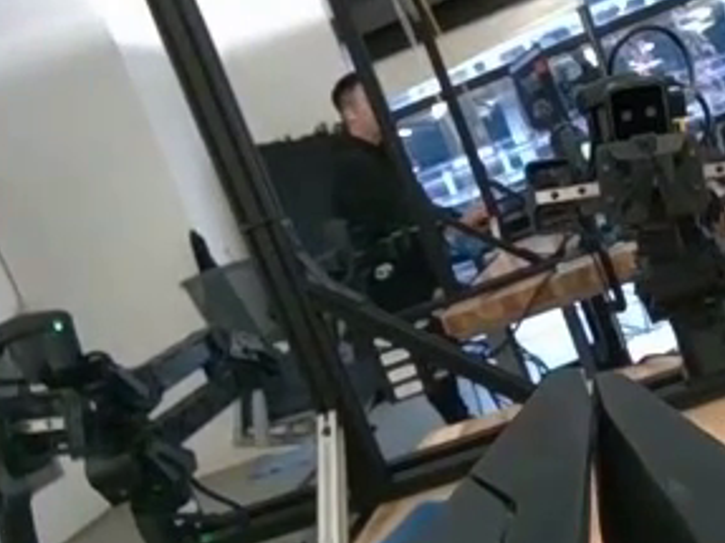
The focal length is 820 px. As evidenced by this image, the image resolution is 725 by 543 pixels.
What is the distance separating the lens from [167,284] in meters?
4.401

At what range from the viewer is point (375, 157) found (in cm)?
289.0

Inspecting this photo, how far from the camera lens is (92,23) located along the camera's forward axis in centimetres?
434.8

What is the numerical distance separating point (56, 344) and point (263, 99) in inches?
144.03

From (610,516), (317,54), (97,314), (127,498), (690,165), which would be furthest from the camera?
(97,314)

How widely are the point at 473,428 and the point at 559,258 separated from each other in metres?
1.016

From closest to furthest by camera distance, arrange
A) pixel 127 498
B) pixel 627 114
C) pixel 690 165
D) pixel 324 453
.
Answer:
1. pixel 690 165
2. pixel 627 114
3. pixel 324 453
4. pixel 127 498

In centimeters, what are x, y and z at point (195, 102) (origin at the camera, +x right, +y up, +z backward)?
(-14.6, 15.4, -79.1)

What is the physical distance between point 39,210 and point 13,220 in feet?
0.525

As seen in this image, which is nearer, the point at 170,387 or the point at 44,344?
the point at 44,344

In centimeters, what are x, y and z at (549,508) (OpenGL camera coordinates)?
(1.5, -2.0, -6.7)

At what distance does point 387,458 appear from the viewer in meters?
0.874

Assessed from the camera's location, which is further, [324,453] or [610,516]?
[324,453]

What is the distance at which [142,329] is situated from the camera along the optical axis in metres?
4.482

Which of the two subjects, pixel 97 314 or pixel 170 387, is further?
pixel 97 314

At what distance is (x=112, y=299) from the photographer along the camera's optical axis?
4.521 metres

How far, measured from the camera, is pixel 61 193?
4.543m

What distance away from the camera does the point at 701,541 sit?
0.204ft

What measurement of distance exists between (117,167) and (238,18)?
962 mm

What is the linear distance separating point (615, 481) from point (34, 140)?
4.808 m

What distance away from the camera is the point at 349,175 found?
108.45 inches

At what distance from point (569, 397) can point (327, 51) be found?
431.4cm

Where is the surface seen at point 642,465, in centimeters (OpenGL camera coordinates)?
(2.7, -1.9, -7.8)
